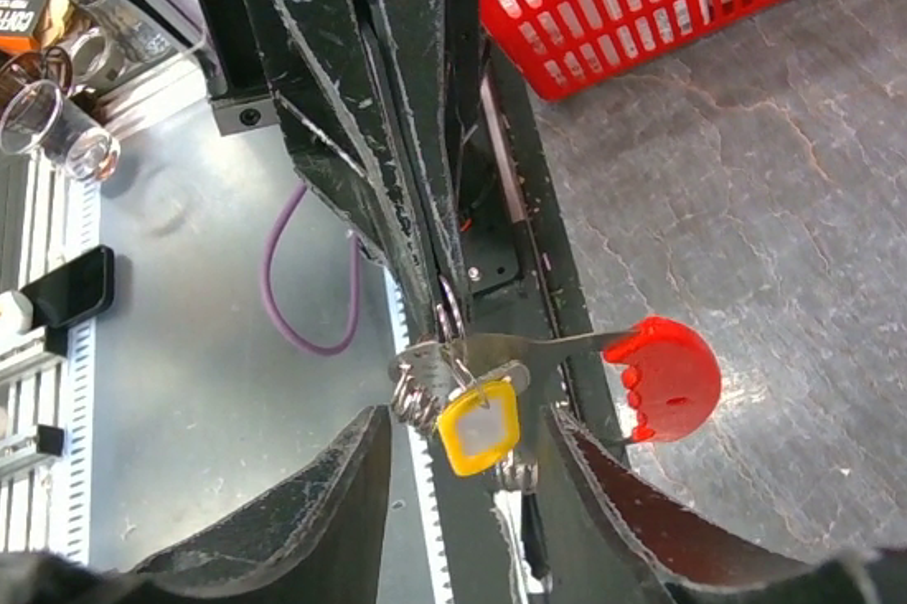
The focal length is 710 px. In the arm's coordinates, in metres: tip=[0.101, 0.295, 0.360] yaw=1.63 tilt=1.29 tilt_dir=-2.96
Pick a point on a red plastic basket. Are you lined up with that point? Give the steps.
Red plastic basket: at (594, 5)
Spot straight below the gripper: (512, 452)
Offset right in the image: about -0.005 m, after correcting for the viewing angle (in raw pixels, the point is right of the landing spot)
Offset up in the image: about 0.357 m
Image right, in the arm's axes = (cos(yaw), sin(yaw)) = (cos(1.63), sin(1.63)) = (-0.059, 0.998)
Image up, in the arm's axes = (-sin(yaw), cos(yaw)) = (-0.998, -0.059)
Move = offset right * image right + offset up * image up = -0.005 * (-0.059, 0.998) + 0.357 * (-0.998, -0.059) = (-0.356, -0.026) m
Goal = tip + move = (0.101, 0.295) + (-0.356, -0.026) = (-0.255, 0.269) m
Length of the move = sqrt((-0.356)^2 + (-0.026)^2) = 0.357 m
Lined up (within 0.02 m)? 0.357 >= 0.02, so no
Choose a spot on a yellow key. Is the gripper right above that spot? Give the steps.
Yellow key: at (477, 423)
Spot straight below the gripper: (512, 452)
Offset right in the image: about -0.007 m
Offset up in the image: about 0.006 m
Image right, in the arm's axes = (cos(yaw), sin(yaw)) = (cos(1.63), sin(1.63)) = (-0.059, 0.998)
Image up, in the arm's axes = (-sin(yaw), cos(yaw)) = (-0.998, -0.059)
Move = offset right * image right + offset up * image up = -0.007 * (-0.059, 0.998) + 0.006 * (-0.998, -0.059) = (-0.006, -0.007) m
Goal = tip + move = (0.101, 0.295) + (-0.006, -0.007) = (0.095, 0.288) m
Length of the move = sqrt((-0.006)^2 + (-0.007)^2) = 0.009 m
Lined up (within 0.02 m)? 0.009 < 0.02, so yes
